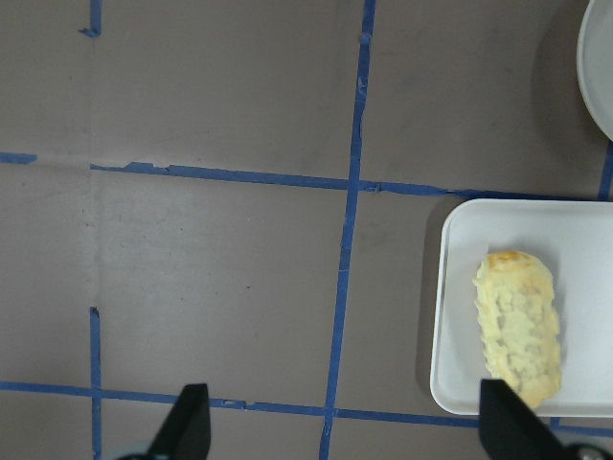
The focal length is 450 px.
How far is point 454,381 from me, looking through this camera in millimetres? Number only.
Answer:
456
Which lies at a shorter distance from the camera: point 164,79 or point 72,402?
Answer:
point 164,79
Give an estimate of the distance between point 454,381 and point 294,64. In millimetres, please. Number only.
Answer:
349
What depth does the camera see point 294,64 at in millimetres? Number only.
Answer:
403
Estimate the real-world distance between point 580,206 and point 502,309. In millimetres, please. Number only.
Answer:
126
